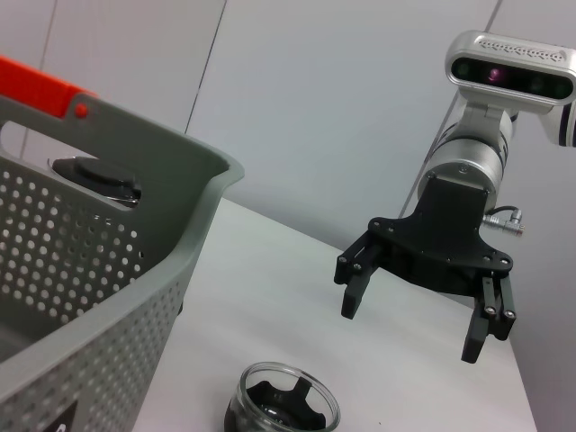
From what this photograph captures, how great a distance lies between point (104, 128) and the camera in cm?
35.8

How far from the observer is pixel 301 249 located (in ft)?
2.65

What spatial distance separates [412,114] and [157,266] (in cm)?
68.2

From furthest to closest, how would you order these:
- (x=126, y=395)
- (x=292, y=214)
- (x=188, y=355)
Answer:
1. (x=292, y=214)
2. (x=188, y=355)
3. (x=126, y=395)

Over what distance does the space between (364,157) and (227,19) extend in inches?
12.20

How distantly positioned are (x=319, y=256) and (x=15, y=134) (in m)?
0.44

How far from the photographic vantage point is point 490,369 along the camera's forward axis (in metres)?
0.66

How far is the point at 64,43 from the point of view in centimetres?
56.2

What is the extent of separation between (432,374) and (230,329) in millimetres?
229

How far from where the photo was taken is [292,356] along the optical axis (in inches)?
20.52

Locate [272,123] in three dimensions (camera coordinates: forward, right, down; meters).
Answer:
(0.901, -0.016, -0.158)

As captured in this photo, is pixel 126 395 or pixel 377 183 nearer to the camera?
pixel 126 395

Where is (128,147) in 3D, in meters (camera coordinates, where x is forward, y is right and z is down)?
(0.355, -0.099, -0.047)

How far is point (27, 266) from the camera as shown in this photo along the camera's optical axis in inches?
15.36

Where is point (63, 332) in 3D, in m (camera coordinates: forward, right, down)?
(0.179, -0.071, 0.037)

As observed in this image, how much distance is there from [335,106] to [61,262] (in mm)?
583

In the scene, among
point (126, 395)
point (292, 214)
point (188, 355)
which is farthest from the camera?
point (292, 214)

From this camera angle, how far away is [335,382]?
0.51 meters

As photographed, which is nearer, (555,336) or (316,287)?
(316,287)

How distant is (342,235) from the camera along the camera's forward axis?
3.007ft

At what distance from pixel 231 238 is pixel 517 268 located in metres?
0.44

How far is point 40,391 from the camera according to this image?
7.11 inches

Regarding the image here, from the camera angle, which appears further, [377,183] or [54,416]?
[377,183]
